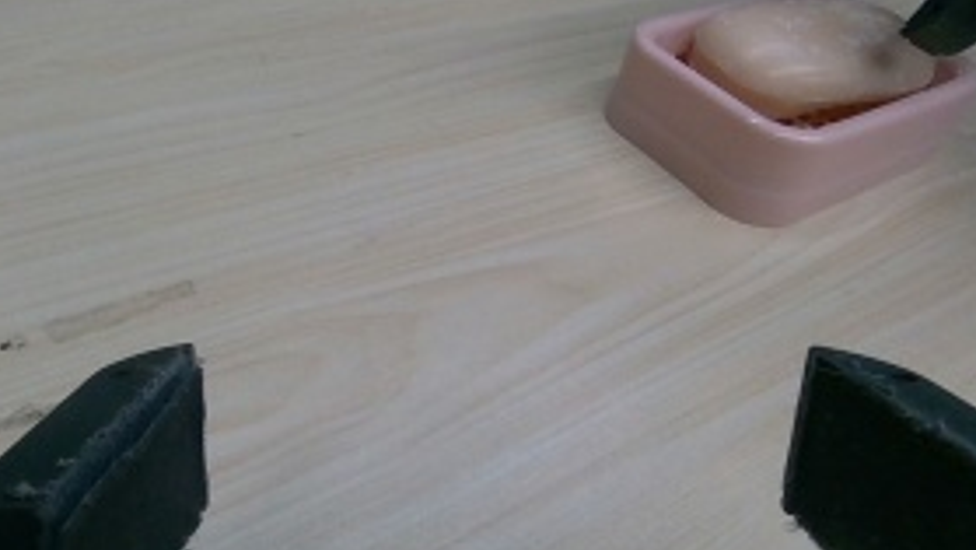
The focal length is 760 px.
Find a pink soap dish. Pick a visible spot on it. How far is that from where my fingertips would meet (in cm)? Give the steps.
Where the fingertips would meet: pixel (495, 390), depth ≈ 11.4 cm
Pink soap dish: pixel (767, 169), depth ≈ 25.0 cm
Forward = object depth − fingertip depth = 25.0 − 11.4 = 13.6 cm
Right of the fingertips ≈ 10.2 cm
Down from the fingertips ≈ -6.4 cm
Distance = √(forward² + right² + down²) = √(13.6² + 10.2² + (-6.4)²) = 18.2 cm
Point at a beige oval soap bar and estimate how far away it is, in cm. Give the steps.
Pixel: (802, 50)
Edges: (690, 56), (925, 56)
Apparent size = 925 − 690 = 235 px
Physical size ≈ 8.2 cm
Distance from the camera = focal length × physical size / apparent size = 760 × 8.2 / 235 = 26.5 cm
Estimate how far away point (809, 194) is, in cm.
26.0
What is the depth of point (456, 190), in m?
0.257
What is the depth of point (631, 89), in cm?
27.8
